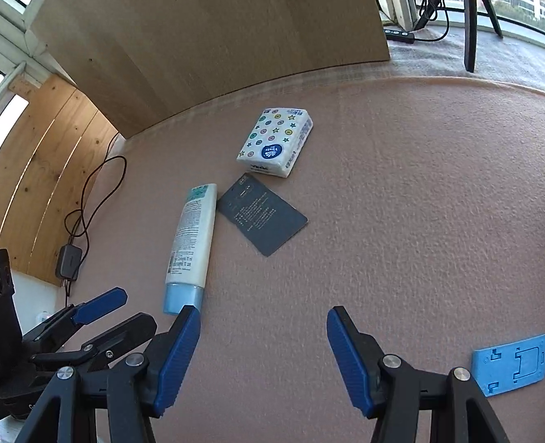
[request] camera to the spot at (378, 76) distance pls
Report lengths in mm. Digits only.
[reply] 252
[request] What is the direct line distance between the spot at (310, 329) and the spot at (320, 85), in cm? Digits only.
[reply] 27.7
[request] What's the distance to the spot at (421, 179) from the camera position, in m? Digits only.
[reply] 0.184
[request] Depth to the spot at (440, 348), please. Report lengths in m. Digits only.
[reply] 0.129
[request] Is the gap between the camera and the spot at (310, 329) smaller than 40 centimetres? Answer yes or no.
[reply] yes
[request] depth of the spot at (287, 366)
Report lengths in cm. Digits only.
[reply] 16.9
